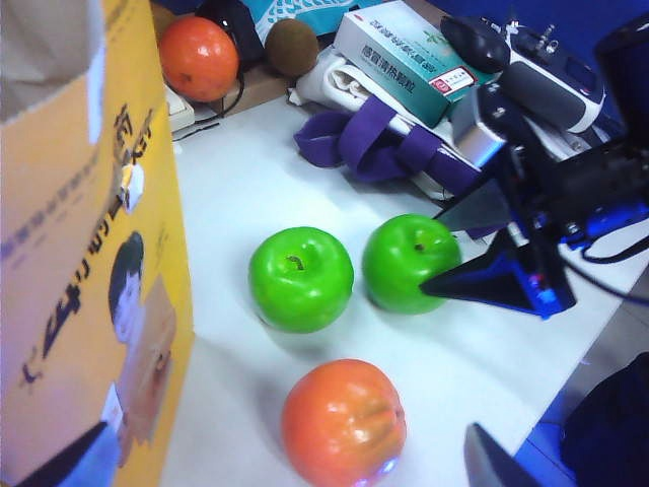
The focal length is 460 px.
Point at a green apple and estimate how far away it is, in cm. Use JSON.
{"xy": [300, 273], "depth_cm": 32.2}
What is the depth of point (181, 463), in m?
0.294
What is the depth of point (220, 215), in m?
0.429
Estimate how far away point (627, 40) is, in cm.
25.0
